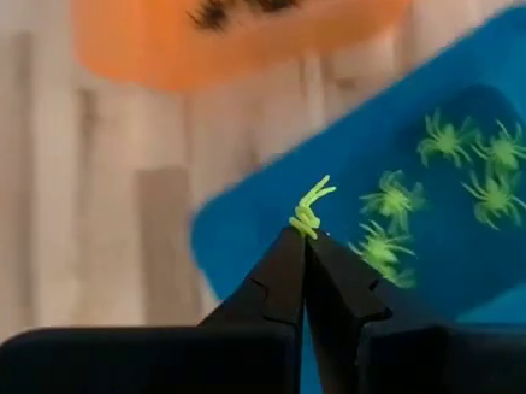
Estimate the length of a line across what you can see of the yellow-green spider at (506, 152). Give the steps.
Physical size ≈ 2.4 cm
Endpoints: (504, 127), (509, 170)
Apparent size = √((509 − 504)² + (170 − 127)²) = 43 px
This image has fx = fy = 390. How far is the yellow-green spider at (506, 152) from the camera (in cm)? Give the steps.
Distance from the camera = focal length × physical size ÷ apparent size = 390 × 2.4 ÷ 43 = 21.8 cm
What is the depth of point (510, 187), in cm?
20.8
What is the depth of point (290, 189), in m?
0.229
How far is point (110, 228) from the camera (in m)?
0.271
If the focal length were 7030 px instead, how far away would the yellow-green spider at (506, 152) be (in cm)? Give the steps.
Distance from the camera = focal length × physical size ÷ apparent size = 7030 × 2.4 ÷ 43 = 392.4 cm
